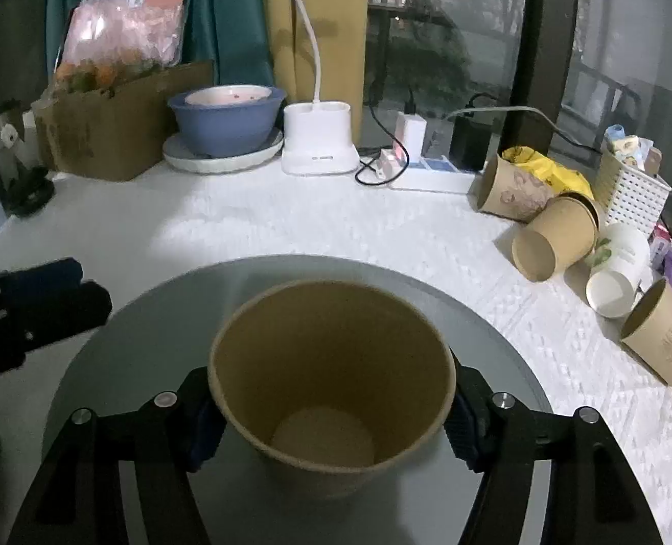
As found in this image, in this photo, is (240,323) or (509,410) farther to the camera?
(240,323)

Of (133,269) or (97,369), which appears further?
(133,269)

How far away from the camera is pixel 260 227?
0.291 m

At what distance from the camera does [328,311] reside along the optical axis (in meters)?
0.120

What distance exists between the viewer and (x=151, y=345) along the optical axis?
0.585ft

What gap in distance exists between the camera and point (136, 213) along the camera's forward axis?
0.291 metres

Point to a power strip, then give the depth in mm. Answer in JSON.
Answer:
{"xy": [420, 170], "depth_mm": 364}

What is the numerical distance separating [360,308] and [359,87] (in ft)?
1.263

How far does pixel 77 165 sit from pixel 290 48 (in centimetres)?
36.6

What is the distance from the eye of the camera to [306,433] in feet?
0.476

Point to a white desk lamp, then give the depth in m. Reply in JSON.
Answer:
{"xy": [318, 145], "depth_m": 0.399}

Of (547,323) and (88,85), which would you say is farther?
(88,85)

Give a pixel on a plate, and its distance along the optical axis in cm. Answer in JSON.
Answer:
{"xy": [223, 165], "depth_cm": 35.9}

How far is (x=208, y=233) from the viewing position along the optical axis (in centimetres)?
27.5

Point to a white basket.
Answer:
(632, 191)

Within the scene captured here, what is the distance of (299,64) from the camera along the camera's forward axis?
36.6cm

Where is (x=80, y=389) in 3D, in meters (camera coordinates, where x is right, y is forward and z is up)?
(-0.162, 0.142, -0.078)

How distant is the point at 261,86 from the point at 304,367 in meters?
0.426

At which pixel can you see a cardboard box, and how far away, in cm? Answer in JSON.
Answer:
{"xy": [119, 124], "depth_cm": 29.1}

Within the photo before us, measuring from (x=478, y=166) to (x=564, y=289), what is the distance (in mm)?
203

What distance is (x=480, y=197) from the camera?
0.358 m

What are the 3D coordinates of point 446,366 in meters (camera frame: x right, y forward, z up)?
(0.034, 0.091, -0.029)

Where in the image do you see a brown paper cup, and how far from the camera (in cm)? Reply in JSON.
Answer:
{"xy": [333, 379], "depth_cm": 14.2}
